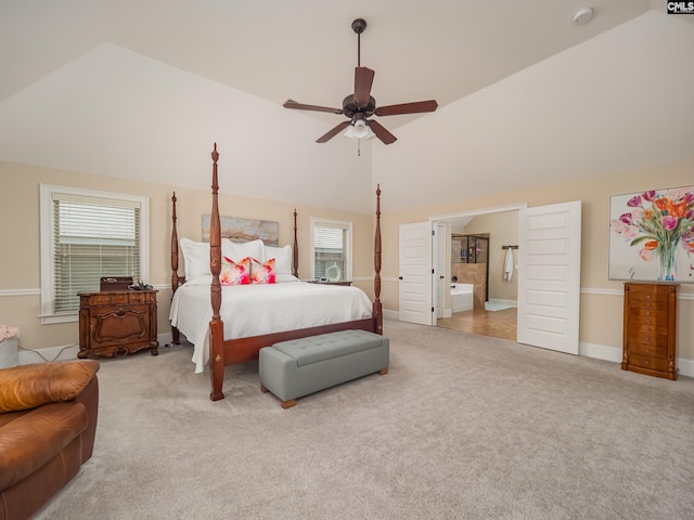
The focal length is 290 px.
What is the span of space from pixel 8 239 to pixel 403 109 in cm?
451

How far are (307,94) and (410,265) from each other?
373 cm

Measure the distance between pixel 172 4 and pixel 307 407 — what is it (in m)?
3.32

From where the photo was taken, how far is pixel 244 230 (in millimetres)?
4961

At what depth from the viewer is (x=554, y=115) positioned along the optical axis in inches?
132

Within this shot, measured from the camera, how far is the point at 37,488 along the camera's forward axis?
132 centimetres

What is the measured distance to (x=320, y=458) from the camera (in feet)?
5.94

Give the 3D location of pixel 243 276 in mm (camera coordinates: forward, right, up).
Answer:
(4164, -1465, -238)

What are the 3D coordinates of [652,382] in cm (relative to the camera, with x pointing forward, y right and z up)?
(296, 307, -124)

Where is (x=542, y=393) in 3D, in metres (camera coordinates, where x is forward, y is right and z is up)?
(2.70, 1.80, -1.23)

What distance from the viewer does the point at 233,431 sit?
2100mm

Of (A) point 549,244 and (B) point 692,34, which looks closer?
(B) point 692,34

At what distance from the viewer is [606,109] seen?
10.2 feet

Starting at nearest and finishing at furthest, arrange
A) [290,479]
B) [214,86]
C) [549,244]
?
[290,479], [214,86], [549,244]

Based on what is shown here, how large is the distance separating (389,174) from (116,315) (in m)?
4.73

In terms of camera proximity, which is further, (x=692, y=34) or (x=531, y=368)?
(x=531, y=368)

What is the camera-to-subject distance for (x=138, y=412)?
2.36 m

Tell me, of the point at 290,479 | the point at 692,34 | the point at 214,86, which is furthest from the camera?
the point at 214,86

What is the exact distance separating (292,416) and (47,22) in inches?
136

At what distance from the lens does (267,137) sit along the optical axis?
422cm

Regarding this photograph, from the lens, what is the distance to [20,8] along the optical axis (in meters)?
1.97

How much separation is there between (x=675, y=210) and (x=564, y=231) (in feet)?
3.29

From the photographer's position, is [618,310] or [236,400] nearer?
[236,400]
